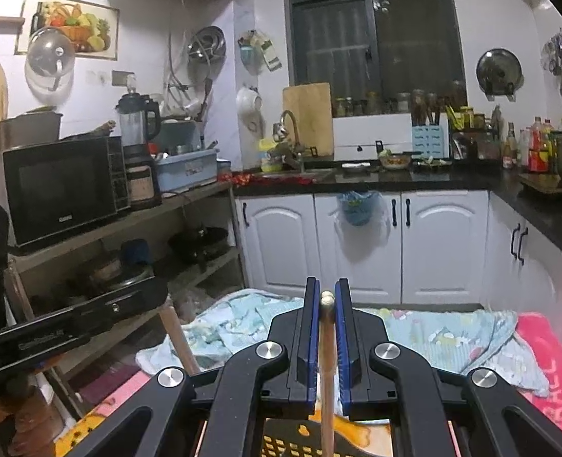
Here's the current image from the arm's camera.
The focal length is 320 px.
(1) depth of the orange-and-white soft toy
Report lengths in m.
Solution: Not visible.
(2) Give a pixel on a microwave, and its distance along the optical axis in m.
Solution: (62, 187), 0.77 m
